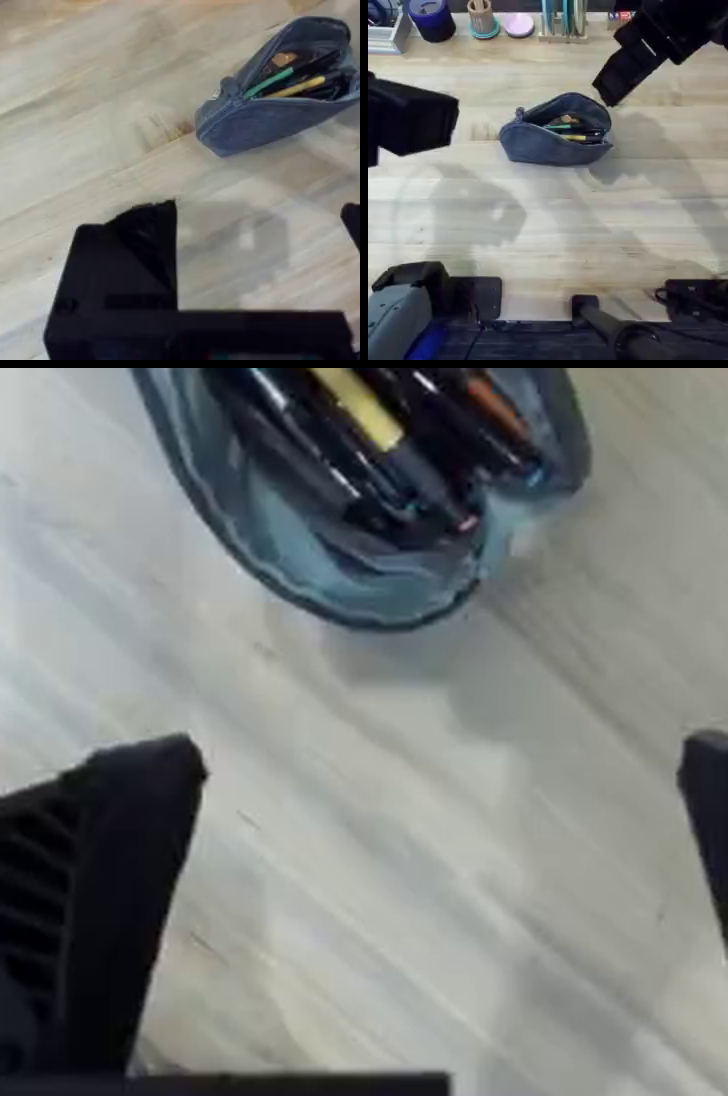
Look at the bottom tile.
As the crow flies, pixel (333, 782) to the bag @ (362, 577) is 124mm.
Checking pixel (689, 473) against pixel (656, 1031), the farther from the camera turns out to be pixel (656, 1031).
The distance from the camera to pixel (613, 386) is 373mm.
